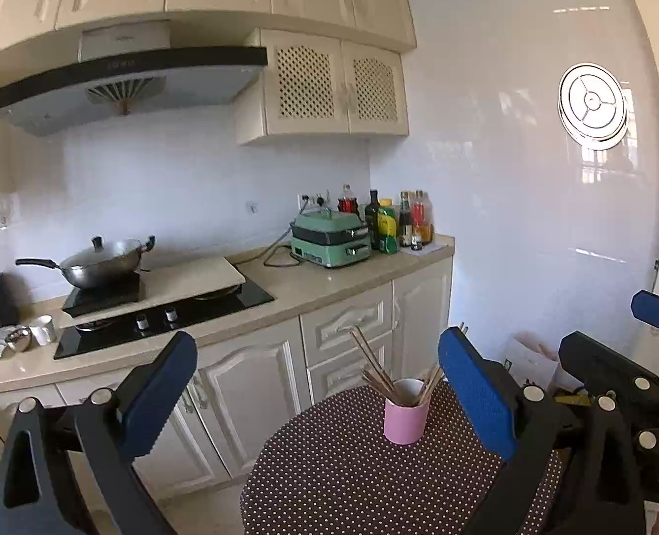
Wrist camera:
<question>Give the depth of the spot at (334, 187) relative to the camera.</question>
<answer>Approximately 156.2 centimetres</answer>
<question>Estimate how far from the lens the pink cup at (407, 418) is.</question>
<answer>Approximately 46.5 centimetres</answer>
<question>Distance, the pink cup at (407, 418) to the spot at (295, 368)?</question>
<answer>Approximately 57.9 centimetres</answer>
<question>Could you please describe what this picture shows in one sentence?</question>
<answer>A kitchen with cream cabinets, a stove with a lidded pan beneath a range hood, bottles and a green appliance on the counter, and a polka-dot table holding a pink cup of sticks, with black and blue gripper fingers in the foreground.</answer>
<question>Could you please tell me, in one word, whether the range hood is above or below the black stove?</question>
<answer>Above</answer>
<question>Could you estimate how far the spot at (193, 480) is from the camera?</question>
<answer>Approximately 85.8 centimetres</answer>
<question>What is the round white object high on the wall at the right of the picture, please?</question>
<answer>A round vent cover</answer>
